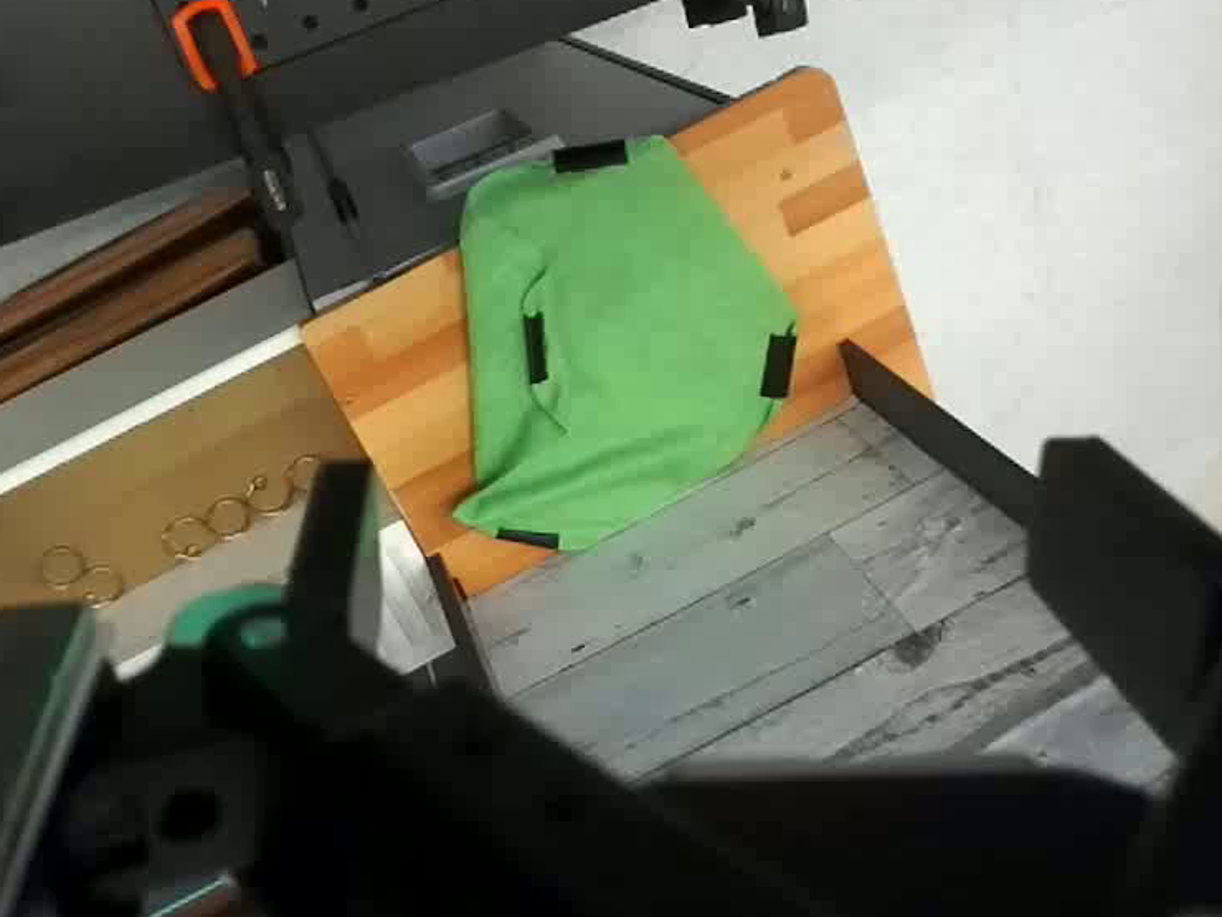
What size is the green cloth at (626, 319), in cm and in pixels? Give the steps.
Real size ≈ 27.1 cm
Edge pixels: (623, 525), (629, 144)
Apparent size = √((629 − 623)² + (525 − 144)²) = 381 px
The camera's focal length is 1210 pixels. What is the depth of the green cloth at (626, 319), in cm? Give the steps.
Depth = focal length × real size ÷ apparent size = 1210 × 27.1 ÷ 381 = 86.1 cm
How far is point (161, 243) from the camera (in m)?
1.170
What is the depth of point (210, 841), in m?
0.115
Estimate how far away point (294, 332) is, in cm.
80.6
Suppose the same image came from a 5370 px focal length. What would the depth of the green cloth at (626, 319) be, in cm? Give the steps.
Depth = focal length × real size ÷ apparent size = 5370 × 27.1 ÷ 381 = 382.0 cm
